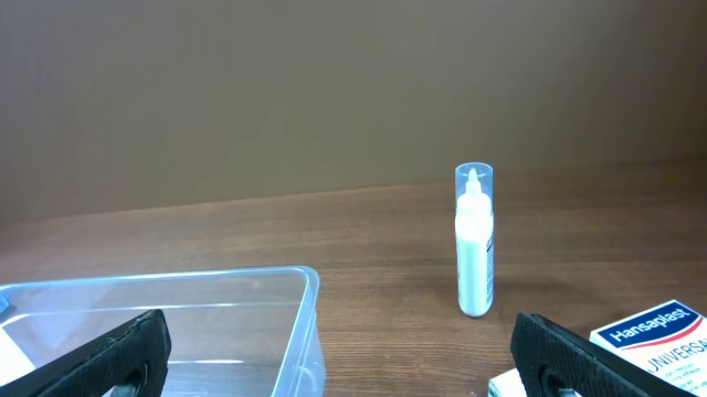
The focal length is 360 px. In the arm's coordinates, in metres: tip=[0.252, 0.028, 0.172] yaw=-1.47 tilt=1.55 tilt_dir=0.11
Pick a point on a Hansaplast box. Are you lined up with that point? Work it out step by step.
Hansaplast box: pixel (652, 338)
Where the gripper would land if lowered straight down: below the picture
Error right in the picture ≈ 0.184 m
Error up in the picture ≈ 0.109 m
Picture right, in the arm's axes = (cos(yaw), sin(yaw)) = (cos(-1.47), sin(-1.47)) = (0.101, -0.995)
Picture up, in the arm's axes = (-sin(yaw), cos(yaw)) = (0.995, 0.101)
Move = error right × picture right + error up × picture up = 0.184 × (0.101, -0.995) + 0.109 × (0.995, 0.101) = (0.127, -0.172) m
New position = tip + move = (0.252, 0.028) + (0.127, -0.172) = (0.379, -0.144) m
Distance to move = √(0.127² + (-0.172)²) = 0.214 m
Lined up (within 0.02 m)? 0.214 ≥ 0.02, so no
